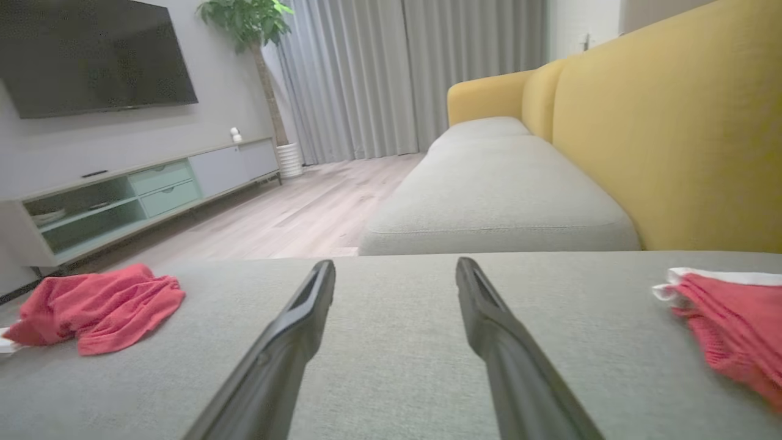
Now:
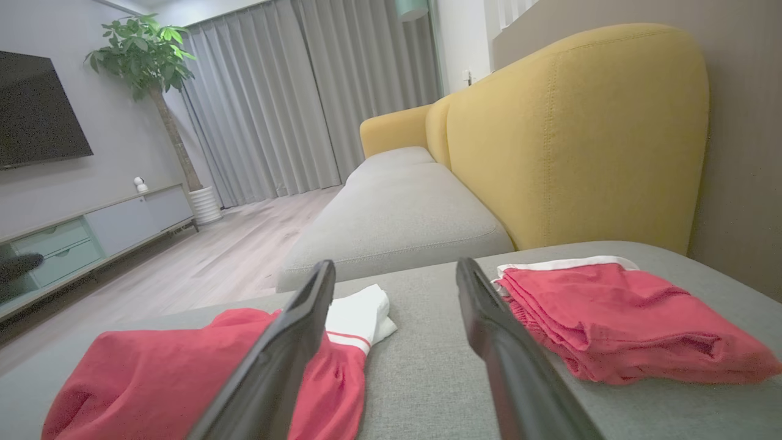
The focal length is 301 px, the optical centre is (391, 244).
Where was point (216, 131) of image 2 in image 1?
[305, 88]
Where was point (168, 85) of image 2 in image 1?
[267, 39]
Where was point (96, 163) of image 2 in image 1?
[200, 111]
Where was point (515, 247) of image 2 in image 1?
[643, 244]
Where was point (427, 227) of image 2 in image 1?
[535, 206]
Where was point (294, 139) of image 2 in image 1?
[378, 101]
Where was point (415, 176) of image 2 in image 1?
[512, 148]
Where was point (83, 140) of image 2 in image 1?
[190, 88]
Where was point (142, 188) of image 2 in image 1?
[237, 138]
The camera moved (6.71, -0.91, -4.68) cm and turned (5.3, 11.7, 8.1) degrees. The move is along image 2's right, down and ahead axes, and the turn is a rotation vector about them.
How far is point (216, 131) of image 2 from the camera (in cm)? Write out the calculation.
Same point in image 1: (305, 88)
Lens distortion: small
With the camera's turn undone = (305, 88) rotated by (-5.3, -11.7, -8.1) degrees = (218, 128)
Parallax in y = 128 − 131 = -3 px, too small to triangulate
Estimated depth ≈ 364.2 cm
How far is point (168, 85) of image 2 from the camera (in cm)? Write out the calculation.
Same point in image 1: (267, 39)
Lens distortion: small
With the camera's turn undone = (267, 39) rotated by (-5.3, -11.7, -8.1) degrees = (168, 80)
Parallax in y = 80 − 85 = -5 px, too small to triangulate
Estimated depth ≈ 286.8 cm
